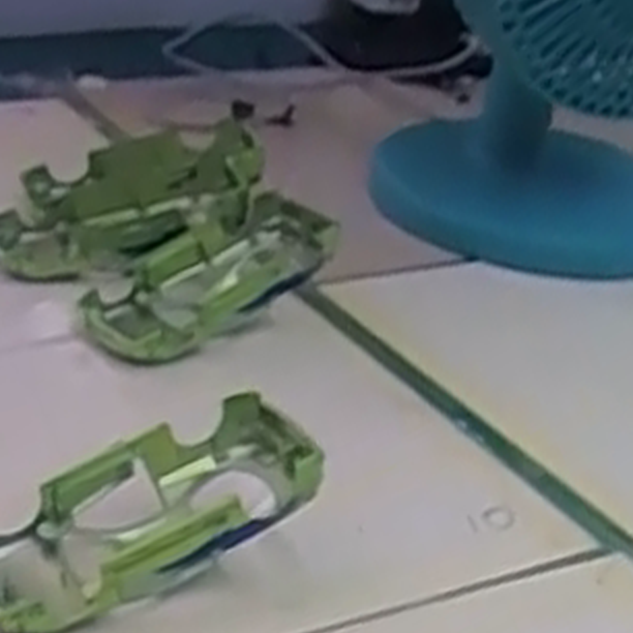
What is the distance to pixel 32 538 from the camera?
0.507m

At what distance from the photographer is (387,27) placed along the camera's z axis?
1.155m

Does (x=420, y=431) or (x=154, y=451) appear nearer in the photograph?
(x=154, y=451)

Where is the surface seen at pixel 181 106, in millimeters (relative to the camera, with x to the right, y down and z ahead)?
(-89, -138, 938)

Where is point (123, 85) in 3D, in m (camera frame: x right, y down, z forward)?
(-0.134, -0.160, 0.987)

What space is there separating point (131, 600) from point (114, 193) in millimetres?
318

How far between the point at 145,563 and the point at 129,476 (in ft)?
0.164

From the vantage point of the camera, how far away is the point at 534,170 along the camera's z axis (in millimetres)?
871

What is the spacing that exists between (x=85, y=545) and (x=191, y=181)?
0.288m

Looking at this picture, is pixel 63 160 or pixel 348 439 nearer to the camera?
pixel 348 439

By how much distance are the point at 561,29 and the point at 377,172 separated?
15.3cm

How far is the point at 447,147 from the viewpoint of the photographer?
0.874m

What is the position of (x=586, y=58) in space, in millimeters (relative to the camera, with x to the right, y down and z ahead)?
(140, -134, 751)

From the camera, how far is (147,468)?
52.2cm

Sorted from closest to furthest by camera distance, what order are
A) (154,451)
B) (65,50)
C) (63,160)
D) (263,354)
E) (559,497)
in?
(154,451), (559,497), (263,354), (63,160), (65,50)

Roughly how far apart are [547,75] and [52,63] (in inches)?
15.94

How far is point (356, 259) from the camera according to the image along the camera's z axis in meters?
0.782

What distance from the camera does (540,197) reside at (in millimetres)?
868

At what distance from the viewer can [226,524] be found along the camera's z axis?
0.489m

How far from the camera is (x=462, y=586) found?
1.763 feet

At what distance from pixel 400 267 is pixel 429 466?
21.4 centimetres

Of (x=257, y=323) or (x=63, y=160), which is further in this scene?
(x=63, y=160)

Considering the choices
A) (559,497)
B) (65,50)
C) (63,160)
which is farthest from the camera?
(65,50)
